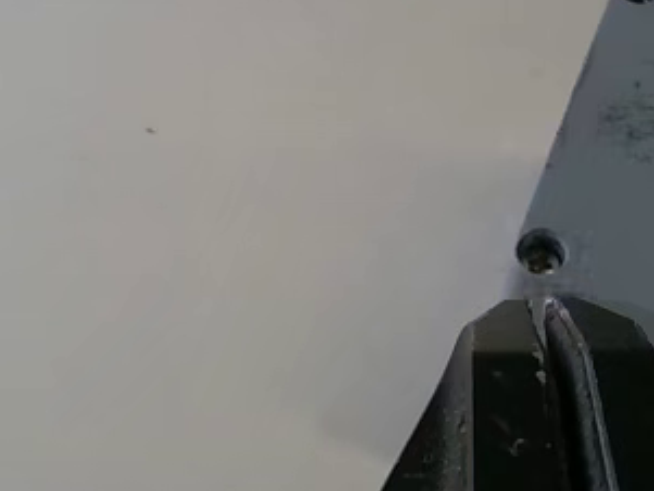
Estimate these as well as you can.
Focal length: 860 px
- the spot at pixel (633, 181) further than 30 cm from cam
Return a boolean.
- false
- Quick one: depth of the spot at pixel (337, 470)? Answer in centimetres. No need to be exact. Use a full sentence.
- Relative to the camera, the spot at pixel (337, 470) sits at a depth of 17 cm.
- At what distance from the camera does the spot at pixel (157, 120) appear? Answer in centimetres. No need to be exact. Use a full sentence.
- The spot at pixel (157, 120) appears at a camera distance of 23 cm.
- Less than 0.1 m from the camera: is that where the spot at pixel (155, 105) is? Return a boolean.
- false
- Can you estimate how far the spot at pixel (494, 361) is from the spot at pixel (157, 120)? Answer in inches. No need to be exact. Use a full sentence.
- The distance separating the spot at pixel (157, 120) and the spot at pixel (494, 361) is roughly 7 in.
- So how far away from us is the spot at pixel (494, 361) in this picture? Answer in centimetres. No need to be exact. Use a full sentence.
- The spot at pixel (494, 361) is at a depth of 7 cm.
